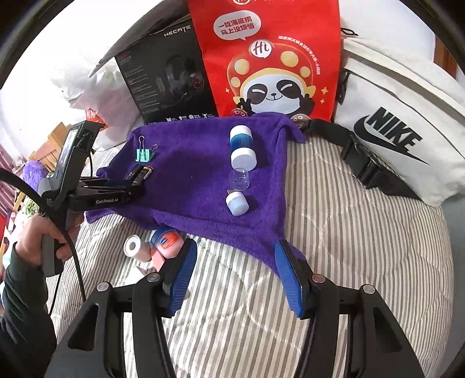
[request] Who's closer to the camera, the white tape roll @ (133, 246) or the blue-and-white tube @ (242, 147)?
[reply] The closer one is the white tape roll.
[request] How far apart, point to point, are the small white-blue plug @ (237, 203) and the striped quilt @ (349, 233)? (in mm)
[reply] roughly 144 mm
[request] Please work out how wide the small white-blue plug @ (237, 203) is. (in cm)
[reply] Close to 2.3 cm.
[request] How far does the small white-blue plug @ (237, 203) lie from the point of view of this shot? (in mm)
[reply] Depth: 208 mm.
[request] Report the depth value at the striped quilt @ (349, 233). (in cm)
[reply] Around 18.6 cm.
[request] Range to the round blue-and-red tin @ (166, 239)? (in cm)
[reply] Looks like 20.2 cm.
